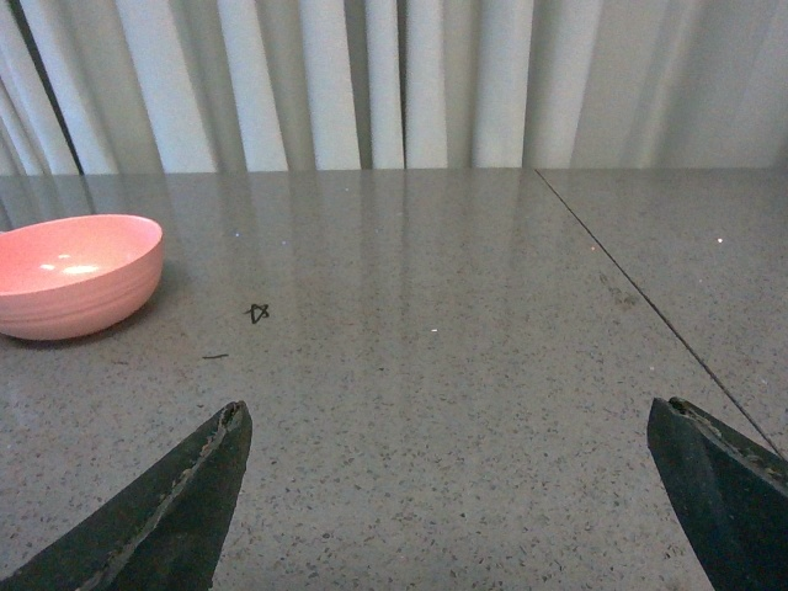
In which lateral direction, left or right, does the bowl at (58,296) sit relative to the gripper?
Left.
Forward distance along the tool axis, fingertips to the bowl at (58,296)? A rough figure will do.
176 mm.
